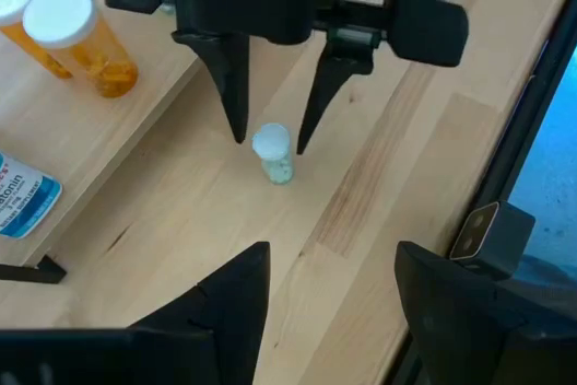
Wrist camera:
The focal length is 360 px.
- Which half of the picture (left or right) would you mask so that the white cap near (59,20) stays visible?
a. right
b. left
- a. right
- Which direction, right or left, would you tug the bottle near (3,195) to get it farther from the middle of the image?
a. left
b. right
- a. left
